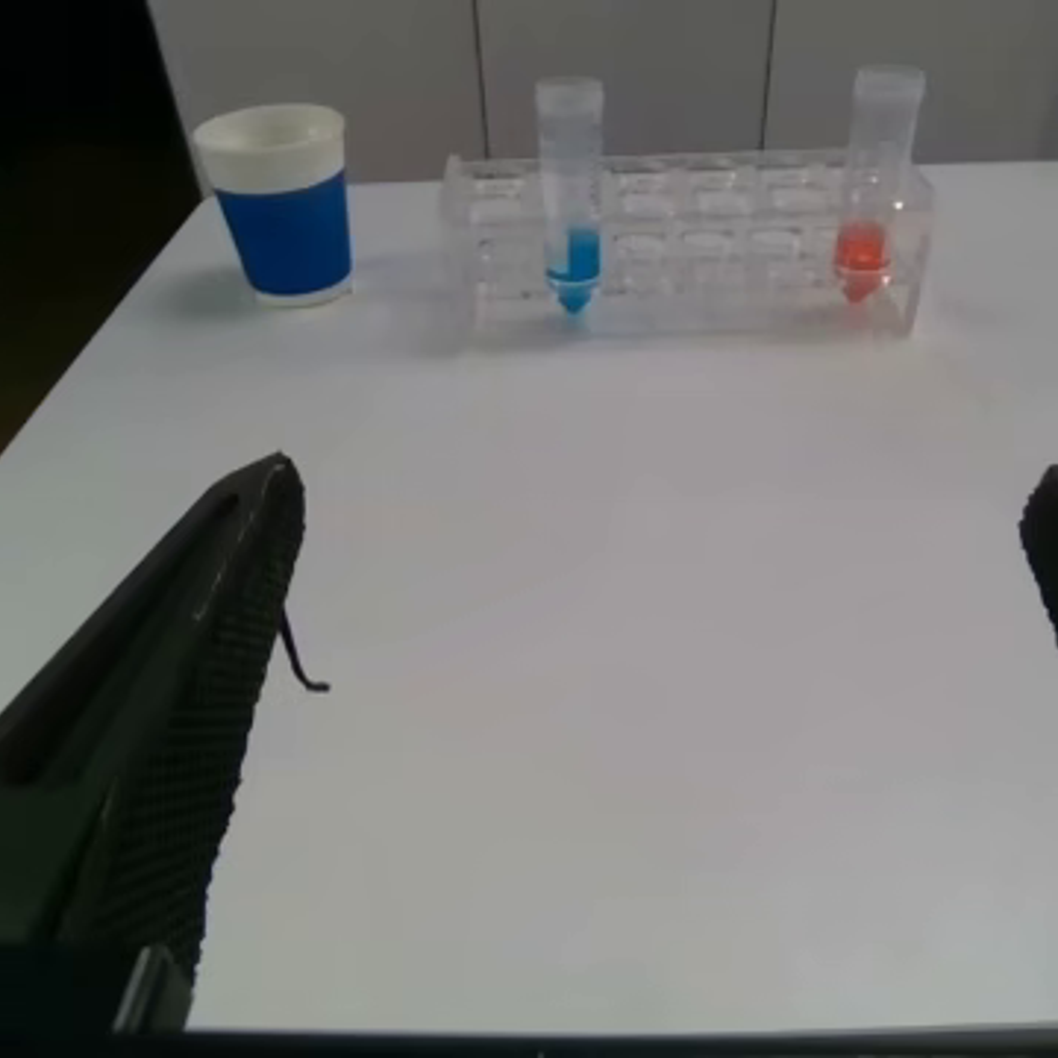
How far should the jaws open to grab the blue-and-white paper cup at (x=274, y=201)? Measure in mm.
63 mm

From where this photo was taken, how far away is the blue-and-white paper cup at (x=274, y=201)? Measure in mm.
485 mm

